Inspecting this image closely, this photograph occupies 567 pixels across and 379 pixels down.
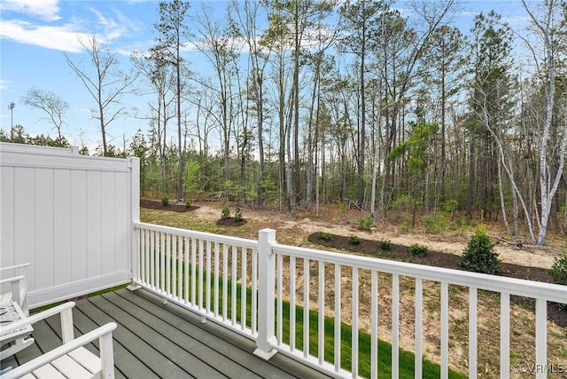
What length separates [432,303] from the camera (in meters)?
3.95

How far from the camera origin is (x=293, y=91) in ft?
32.7

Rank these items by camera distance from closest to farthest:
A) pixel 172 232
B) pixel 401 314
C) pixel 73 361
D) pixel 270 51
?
1. pixel 73 361
2. pixel 172 232
3. pixel 401 314
4. pixel 270 51

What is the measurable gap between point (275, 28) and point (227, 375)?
9935mm

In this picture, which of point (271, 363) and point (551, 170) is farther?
point (551, 170)

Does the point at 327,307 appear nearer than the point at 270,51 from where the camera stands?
Yes

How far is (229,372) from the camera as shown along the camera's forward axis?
1.78m

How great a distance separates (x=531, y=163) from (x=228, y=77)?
11589 mm

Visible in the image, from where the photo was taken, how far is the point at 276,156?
38.8 ft

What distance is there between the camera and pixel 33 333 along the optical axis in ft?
7.32

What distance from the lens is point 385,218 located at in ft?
27.7

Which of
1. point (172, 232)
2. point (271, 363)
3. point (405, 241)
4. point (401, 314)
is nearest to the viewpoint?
point (271, 363)

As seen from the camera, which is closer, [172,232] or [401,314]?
[172,232]

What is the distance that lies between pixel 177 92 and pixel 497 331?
13.4 meters

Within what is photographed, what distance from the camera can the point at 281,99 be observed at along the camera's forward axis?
1009 centimetres

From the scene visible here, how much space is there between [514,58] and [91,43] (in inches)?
614

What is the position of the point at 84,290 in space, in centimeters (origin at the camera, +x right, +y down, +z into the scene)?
(-219, 111, 286)

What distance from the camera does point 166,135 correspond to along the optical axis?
13609 millimetres

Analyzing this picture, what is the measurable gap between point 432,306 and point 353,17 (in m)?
8.61

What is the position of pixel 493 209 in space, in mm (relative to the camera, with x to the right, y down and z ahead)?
(8764, 849, 10812)

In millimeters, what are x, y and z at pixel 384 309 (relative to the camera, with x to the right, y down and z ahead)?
(1523, 1811, 3932)

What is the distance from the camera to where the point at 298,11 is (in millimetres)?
8578

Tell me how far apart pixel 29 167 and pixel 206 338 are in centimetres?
230
